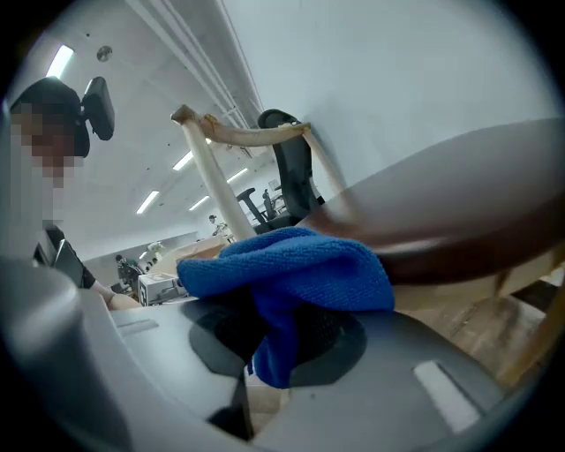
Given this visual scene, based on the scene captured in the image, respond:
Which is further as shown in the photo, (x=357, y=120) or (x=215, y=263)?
(x=357, y=120)

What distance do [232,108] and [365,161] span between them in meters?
2.785

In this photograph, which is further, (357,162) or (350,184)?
(350,184)

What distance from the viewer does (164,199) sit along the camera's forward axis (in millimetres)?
3781

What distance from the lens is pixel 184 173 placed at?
362.7 centimetres

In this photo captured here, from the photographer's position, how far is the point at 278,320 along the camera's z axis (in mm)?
80

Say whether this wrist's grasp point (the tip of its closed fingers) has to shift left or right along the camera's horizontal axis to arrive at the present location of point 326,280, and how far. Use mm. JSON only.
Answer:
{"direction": "right", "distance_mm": 30}

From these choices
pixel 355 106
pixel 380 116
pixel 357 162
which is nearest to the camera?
pixel 380 116

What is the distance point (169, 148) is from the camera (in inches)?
99.93

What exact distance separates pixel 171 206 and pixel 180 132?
2.747m

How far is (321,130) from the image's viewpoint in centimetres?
75.0

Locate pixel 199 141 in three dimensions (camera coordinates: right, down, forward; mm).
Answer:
(-125, -121, 161)

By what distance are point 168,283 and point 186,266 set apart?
23.3 cm

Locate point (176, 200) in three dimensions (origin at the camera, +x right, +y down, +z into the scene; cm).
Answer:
(-392.9, -81.7, 410.2)

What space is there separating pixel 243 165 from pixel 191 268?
5036 mm

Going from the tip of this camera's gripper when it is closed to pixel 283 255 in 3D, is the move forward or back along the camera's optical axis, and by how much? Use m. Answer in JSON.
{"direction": "back", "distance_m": 0.042}

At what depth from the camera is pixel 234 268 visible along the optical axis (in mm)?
65

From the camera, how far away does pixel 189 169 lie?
359.5cm

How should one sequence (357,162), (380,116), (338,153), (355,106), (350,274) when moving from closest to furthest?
(350,274), (380,116), (355,106), (357,162), (338,153)

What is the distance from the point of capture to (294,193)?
84.2cm

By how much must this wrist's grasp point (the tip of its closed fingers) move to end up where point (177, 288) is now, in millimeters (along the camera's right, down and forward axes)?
(-198, 73, 96)

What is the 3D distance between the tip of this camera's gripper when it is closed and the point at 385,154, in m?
0.586

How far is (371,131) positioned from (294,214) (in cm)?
57.8

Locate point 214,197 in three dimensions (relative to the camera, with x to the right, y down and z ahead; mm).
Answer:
(-92, -35, 167)

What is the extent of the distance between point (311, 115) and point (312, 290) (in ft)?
3.346

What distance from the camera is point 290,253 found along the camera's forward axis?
0.065m
